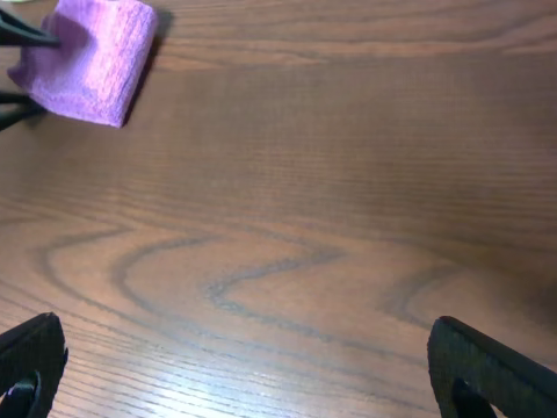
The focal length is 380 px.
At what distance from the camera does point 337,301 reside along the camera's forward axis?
0.933 feet

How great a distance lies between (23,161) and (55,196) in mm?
74

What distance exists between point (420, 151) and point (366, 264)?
0.100 metres

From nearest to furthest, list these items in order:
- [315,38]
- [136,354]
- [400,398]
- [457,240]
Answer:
[400,398] < [457,240] < [136,354] < [315,38]

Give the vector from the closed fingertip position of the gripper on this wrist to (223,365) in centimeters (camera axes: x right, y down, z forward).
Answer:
(-3.3, 8.5, 19.2)

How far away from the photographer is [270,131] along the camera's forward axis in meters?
0.343

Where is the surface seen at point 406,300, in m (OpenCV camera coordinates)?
(0.089, 0.064, 0.275)

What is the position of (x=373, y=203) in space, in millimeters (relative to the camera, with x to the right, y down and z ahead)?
(73, -4, 302)

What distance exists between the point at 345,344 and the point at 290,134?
7.04 inches

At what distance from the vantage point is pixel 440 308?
0.883 feet

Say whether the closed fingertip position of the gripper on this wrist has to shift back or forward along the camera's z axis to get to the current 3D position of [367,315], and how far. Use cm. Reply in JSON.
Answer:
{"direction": "forward", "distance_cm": 18.3}

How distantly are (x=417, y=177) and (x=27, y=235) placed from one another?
377 mm

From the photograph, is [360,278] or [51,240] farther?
[51,240]

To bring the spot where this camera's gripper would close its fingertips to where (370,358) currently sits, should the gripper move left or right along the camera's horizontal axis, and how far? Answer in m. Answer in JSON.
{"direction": "right", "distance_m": 0.073}

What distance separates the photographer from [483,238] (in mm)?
278

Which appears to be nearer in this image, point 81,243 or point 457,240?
point 457,240

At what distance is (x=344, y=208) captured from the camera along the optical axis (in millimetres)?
306

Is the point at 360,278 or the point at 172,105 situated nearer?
the point at 360,278

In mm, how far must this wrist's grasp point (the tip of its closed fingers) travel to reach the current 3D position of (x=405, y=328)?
206

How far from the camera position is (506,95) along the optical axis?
0.307 m

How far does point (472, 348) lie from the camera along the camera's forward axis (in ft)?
0.257

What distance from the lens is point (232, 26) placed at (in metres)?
0.395

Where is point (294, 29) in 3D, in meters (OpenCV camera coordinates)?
(0.015, -0.178, 0.375)

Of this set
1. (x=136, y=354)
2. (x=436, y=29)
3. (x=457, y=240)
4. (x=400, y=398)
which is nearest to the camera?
(x=400, y=398)

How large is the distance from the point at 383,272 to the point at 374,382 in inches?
2.98

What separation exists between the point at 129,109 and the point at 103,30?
93 millimetres

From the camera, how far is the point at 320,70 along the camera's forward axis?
35.3 centimetres
